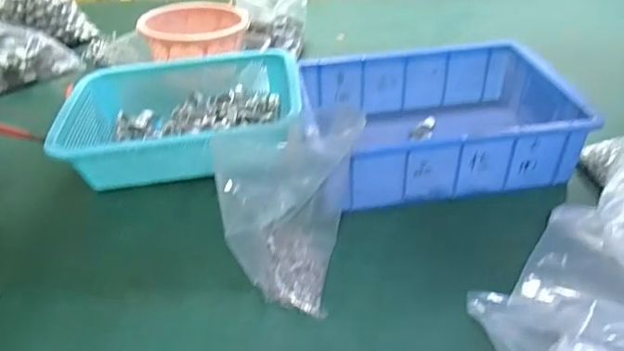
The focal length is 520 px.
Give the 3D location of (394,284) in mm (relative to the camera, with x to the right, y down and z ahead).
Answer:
(74, 98, 468)

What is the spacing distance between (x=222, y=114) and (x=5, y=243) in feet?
0.897

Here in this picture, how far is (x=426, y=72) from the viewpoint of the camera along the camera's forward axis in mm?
662

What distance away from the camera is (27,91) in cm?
79.0

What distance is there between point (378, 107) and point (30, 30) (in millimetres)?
531

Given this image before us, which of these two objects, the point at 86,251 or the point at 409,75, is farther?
the point at 409,75

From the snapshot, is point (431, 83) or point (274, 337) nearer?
point (274, 337)

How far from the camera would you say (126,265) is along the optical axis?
497mm

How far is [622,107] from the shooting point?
0.989 m

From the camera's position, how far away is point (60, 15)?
2.780 ft

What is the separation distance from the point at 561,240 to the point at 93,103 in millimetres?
538

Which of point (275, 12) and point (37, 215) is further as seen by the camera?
point (275, 12)

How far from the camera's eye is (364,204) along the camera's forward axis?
1.750 feet

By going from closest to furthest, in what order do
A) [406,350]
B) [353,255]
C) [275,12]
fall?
[406,350] → [353,255] → [275,12]

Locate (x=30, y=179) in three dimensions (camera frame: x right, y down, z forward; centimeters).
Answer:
(-35.8, 0.5, 66.2)

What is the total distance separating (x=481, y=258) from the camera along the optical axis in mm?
493

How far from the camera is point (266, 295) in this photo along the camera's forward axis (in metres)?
0.450

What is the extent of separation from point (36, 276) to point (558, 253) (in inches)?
19.18

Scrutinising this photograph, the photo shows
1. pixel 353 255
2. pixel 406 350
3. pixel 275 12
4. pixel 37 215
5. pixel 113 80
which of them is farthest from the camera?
pixel 275 12

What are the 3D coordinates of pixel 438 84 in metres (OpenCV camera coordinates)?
(0.163, -0.118, 0.673)

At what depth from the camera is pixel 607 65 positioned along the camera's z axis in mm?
1004

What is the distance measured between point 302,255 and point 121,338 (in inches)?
6.53

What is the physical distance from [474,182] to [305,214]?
18.3 cm
